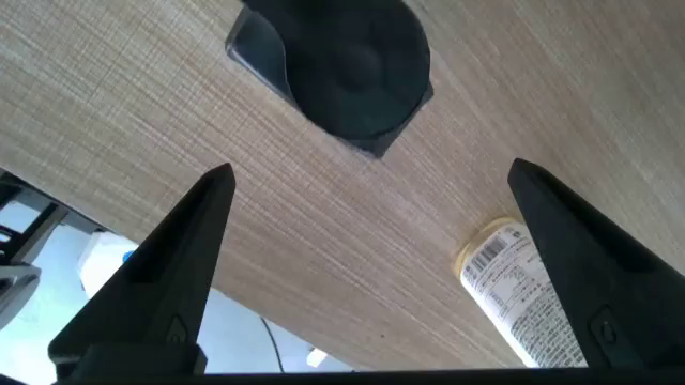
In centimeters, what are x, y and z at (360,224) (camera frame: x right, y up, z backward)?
(1.3, -2.3, -24.1)

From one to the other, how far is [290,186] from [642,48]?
25.5cm

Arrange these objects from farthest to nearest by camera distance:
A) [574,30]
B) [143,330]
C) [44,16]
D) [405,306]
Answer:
[405,306], [574,30], [44,16], [143,330]

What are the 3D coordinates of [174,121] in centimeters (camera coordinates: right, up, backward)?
(-9.6, 4.0, -20.0)

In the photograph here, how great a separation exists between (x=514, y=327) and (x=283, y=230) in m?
0.151

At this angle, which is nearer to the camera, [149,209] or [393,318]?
[149,209]

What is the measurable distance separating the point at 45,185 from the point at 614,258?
26.4 cm

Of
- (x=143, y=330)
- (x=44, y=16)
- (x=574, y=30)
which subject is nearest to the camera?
(x=143, y=330)

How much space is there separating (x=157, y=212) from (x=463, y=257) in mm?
214

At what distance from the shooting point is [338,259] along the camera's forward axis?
24.9 cm

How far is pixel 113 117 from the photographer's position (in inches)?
7.63

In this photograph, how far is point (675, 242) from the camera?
30.1cm

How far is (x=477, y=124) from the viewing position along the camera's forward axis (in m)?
0.232

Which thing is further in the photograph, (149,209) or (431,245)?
(431,245)

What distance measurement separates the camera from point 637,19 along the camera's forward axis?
0.227 meters

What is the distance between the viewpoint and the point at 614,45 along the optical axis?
23.0cm

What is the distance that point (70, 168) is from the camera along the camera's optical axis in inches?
7.84

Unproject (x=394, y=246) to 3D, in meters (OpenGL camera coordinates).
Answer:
(0.038, -0.040, -0.252)

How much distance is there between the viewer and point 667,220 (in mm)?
290

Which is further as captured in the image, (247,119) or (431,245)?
(431,245)

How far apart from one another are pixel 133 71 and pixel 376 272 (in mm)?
200

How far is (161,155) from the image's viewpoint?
205 millimetres

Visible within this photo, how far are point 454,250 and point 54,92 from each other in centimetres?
27.1
